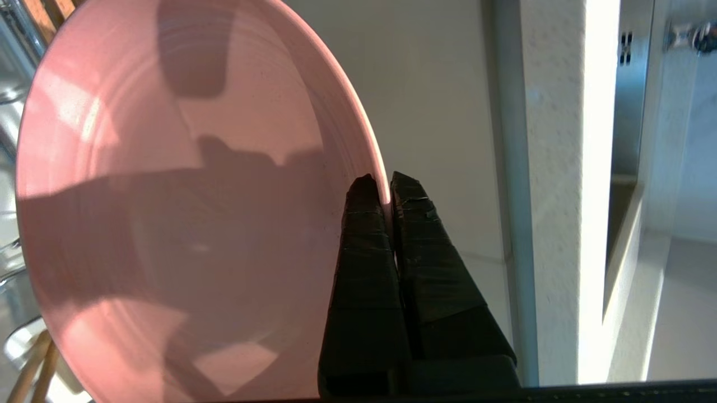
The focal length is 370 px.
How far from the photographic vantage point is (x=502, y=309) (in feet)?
1.299

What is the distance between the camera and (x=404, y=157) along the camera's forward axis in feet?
1.300

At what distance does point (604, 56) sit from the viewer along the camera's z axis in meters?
0.246

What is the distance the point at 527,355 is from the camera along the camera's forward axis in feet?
1.275

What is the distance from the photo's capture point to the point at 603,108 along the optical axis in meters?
0.261

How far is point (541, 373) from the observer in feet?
1.269

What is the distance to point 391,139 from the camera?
395mm

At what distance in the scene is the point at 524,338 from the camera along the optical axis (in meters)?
0.392

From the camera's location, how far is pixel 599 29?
230 millimetres
